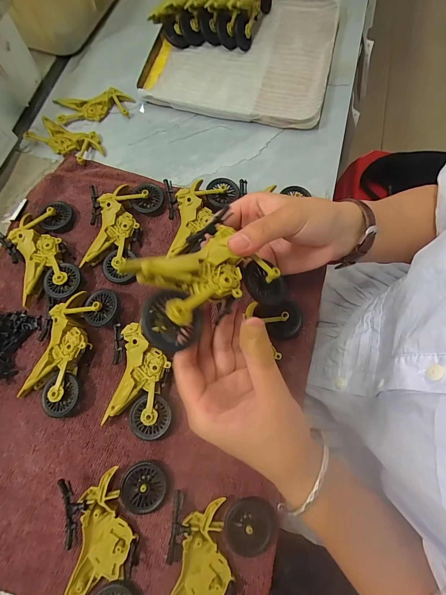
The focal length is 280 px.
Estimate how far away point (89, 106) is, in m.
0.364
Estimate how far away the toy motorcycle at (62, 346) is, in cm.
26.5
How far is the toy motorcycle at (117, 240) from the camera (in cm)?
30.5
